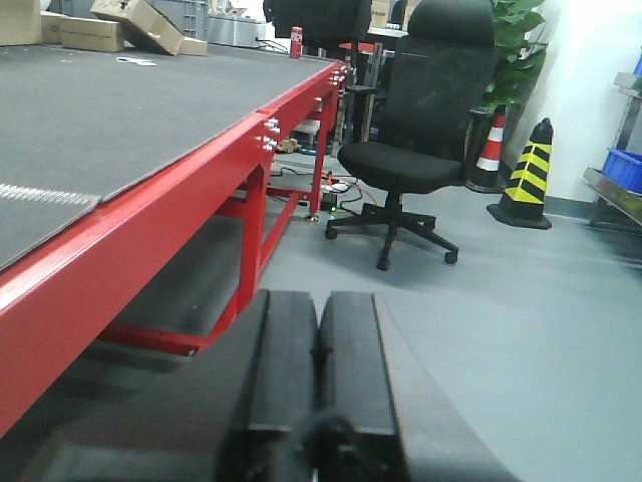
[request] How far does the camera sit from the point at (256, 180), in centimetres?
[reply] 113.5 cm
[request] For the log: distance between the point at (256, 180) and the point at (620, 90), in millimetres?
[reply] 2575 mm
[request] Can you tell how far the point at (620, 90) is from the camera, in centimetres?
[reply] 278.6 cm
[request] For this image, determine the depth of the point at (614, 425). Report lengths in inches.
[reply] 56.5 in
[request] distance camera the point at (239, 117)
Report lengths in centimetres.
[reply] 98.7 cm
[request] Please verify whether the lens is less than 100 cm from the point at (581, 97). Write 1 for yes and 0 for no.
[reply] 0
